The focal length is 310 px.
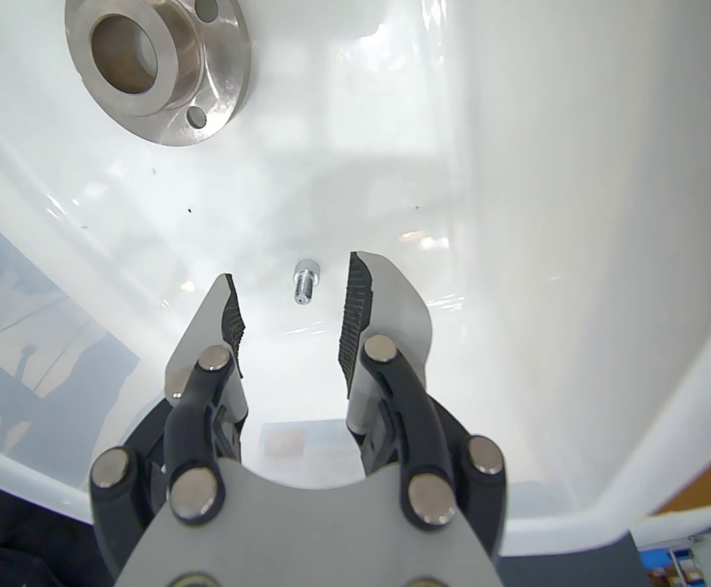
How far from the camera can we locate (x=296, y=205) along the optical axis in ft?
0.420

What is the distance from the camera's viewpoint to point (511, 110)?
105 millimetres

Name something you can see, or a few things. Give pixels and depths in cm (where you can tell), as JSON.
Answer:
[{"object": "small silver bolt", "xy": [304, 283], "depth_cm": 14.5}, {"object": "white plastic tray", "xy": [568, 209]}]

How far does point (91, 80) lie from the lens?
7.3 centimetres

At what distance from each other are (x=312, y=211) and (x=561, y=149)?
9.5 cm

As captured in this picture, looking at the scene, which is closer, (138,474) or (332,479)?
(138,474)

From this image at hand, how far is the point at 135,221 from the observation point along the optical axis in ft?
0.430

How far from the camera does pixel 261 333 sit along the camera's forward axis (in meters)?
0.188

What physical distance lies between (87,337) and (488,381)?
22.1cm

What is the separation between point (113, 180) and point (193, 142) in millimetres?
49

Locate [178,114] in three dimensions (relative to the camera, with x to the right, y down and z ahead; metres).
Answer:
(-0.058, -0.058, 0.093)

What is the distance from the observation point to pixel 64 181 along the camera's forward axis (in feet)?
0.382

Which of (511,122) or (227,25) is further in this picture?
(511,122)

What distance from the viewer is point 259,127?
0.349ft

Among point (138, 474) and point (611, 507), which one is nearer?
point (138, 474)

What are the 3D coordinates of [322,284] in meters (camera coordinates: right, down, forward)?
(-0.019, -0.004, 0.159)

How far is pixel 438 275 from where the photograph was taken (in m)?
0.154

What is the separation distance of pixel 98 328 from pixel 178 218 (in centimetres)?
10.7
